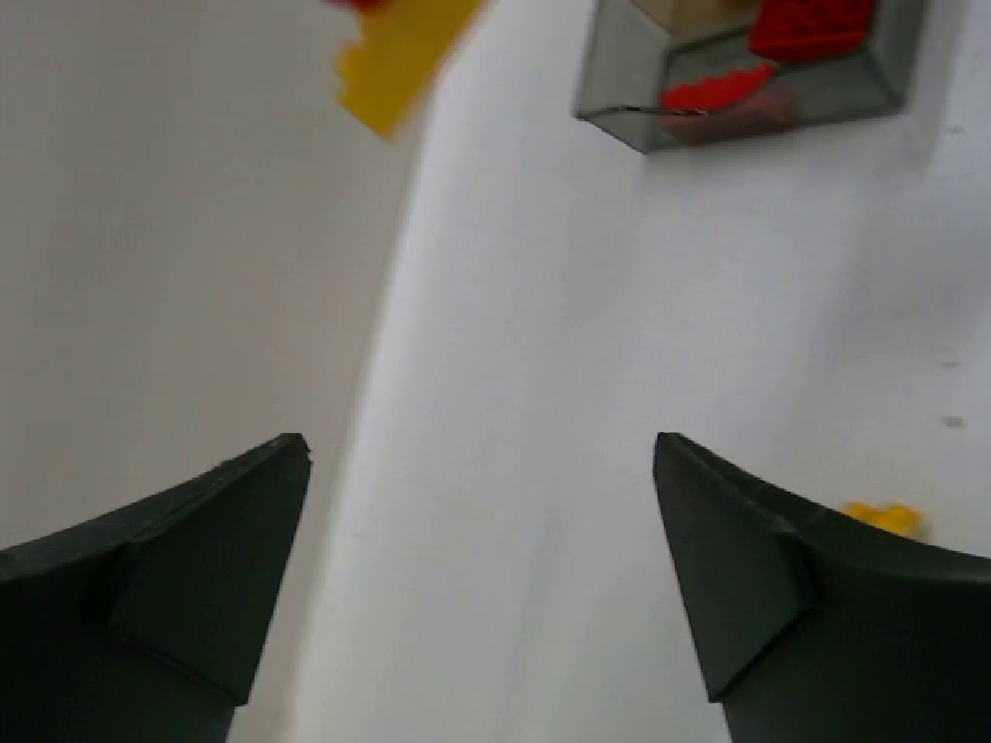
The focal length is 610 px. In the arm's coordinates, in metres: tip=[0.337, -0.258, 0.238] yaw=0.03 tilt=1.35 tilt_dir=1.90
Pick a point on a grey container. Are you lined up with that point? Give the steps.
Grey container: at (744, 85)
Where the gripper would land, going straight down: (861, 498)
Offset right in the image ≈ 0.001 m
Offset up in the image ≈ 0.203 m
Image right, in the arm's axes = (cos(yaw), sin(yaw)) = (cos(0.03), sin(0.03)) = (1.000, 0.030)
Image up, in the arm's axes = (-sin(yaw), cos(yaw)) = (-0.030, 1.000)
Move = offset right · image right + offset up · image up = 0.001 · (1.000, 0.030) + 0.203 · (-0.030, 1.000) = (-0.005, 0.203) m
New position = tip + move = (0.337, -0.258) + (-0.005, 0.203) = (0.332, -0.055) m
Distance to move = √((-0.005)² + 0.203²) = 0.203 m
Lined up (within 0.02 m)? 0.203 ≥ 0.02, so no
